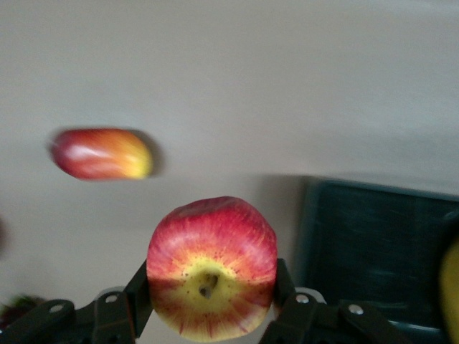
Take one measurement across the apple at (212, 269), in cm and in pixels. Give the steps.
Physical span: about 6.2 cm
Edges: (147, 269), (275, 269)
Span in the image = 275 - 147 = 128 px
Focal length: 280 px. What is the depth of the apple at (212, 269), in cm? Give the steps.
Depth = focal length * physical span / span in the image = 280 * 6.2 / 128 = 13.6 cm
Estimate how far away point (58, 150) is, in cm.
31.7
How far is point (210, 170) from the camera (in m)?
0.35
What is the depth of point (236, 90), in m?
0.33
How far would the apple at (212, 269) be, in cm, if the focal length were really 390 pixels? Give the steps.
Depth = focal length * physical span / span in the image = 390 * 6.2 / 128 = 18.9 cm
